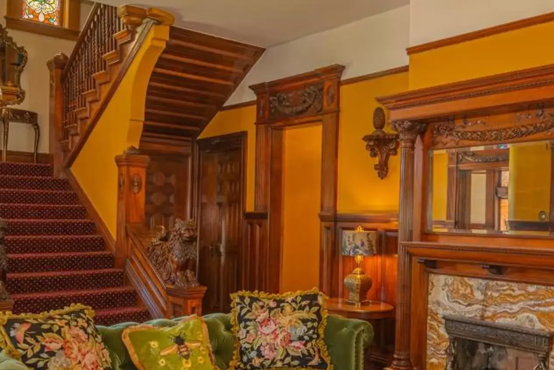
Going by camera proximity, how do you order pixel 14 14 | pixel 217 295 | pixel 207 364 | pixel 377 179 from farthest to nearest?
1. pixel 14 14
2. pixel 217 295
3. pixel 377 179
4. pixel 207 364

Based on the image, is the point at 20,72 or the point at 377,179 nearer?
the point at 377,179

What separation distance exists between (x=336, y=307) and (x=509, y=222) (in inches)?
65.1

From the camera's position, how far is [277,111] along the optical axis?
6559 millimetres

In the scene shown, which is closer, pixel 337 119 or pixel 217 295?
pixel 337 119

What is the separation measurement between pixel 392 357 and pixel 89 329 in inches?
108

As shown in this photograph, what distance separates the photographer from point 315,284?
6.50 meters

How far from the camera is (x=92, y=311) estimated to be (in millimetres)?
3465

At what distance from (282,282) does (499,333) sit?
115 inches

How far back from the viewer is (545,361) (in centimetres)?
363

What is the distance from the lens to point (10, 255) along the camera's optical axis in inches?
231

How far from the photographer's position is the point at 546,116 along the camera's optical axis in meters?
3.71

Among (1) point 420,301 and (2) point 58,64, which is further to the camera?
(2) point 58,64

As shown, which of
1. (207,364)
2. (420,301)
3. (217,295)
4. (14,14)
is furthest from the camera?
(14,14)

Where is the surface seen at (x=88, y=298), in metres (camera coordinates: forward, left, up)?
(5.62, 1.55, -0.97)

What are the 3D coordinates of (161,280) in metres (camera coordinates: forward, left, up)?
(5.49, 0.93, -0.81)

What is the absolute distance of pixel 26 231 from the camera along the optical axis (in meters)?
6.32

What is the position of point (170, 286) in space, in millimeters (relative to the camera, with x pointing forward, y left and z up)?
(5320, 832, -835)

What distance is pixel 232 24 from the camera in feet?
20.1

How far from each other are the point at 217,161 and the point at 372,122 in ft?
8.13

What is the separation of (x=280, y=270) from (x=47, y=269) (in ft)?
6.86

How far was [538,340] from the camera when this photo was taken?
367cm

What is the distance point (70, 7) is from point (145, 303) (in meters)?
5.19
